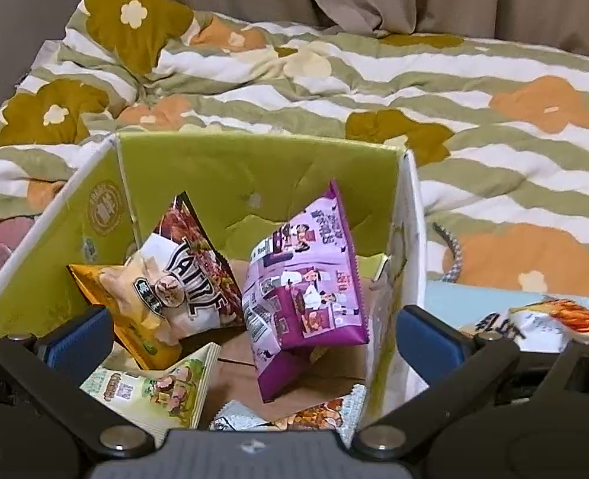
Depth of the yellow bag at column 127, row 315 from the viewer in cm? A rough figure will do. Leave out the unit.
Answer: 29
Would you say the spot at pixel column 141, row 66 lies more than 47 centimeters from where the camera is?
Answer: Yes
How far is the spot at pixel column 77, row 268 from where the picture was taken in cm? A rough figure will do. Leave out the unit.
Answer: 30
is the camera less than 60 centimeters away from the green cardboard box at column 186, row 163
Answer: Yes
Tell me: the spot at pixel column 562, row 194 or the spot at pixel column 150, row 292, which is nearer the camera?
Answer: spot at pixel column 150, row 292
